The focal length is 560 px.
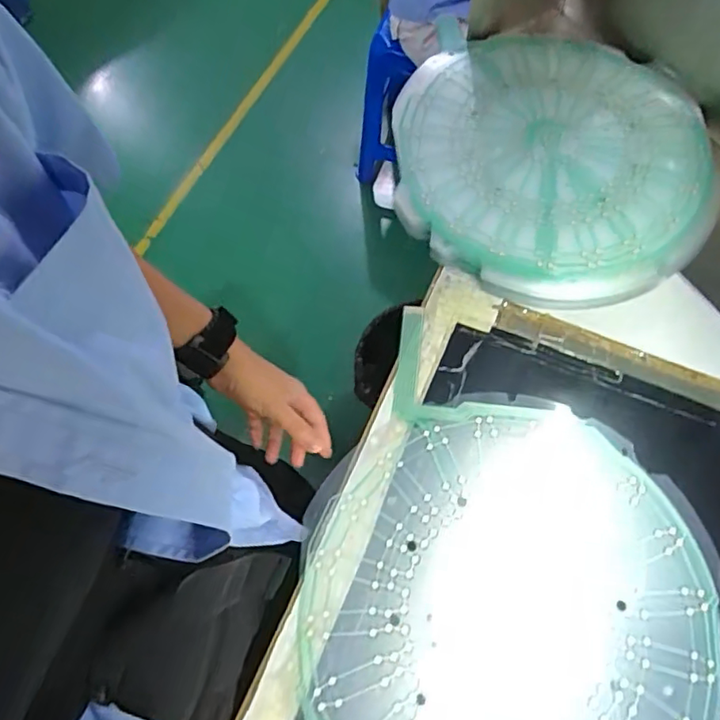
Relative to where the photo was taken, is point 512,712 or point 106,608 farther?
point 512,712

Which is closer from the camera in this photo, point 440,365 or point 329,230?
point 440,365

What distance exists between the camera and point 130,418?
208 mm

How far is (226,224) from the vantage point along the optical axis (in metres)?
2.108

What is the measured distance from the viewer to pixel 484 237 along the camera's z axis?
586 millimetres

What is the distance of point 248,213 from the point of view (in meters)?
2.032

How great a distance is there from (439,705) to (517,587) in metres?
0.108

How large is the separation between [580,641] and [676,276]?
368mm

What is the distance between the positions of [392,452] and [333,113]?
1.464m

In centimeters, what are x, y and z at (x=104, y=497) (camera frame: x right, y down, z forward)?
(-8.8, 4.7, 20.5)

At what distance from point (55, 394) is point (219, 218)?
2.045m

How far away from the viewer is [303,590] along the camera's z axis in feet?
1.616

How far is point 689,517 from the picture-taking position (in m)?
0.498

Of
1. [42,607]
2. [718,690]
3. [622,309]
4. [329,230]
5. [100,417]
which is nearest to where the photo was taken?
[100,417]

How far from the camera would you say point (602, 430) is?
1.727 feet

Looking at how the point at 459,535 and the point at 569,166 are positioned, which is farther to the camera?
the point at 569,166

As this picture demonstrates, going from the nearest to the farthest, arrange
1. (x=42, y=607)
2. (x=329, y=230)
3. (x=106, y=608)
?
1. (x=42, y=607)
2. (x=106, y=608)
3. (x=329, y=230)

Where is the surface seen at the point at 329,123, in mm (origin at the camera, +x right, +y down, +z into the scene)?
(-95, -746, 1738)

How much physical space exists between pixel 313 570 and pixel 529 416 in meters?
0.240

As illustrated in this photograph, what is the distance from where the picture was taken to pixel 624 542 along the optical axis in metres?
0.491

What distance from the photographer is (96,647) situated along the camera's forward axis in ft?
0.967

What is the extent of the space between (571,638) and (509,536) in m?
0.090

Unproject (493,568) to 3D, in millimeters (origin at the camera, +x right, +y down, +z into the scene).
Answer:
(115, 177, 488)
